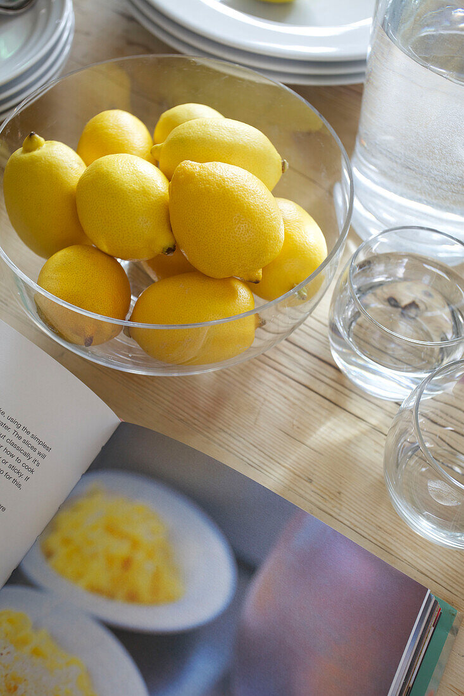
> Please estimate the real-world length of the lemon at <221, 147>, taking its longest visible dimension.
9 centimeters
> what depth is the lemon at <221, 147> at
61 centimeters
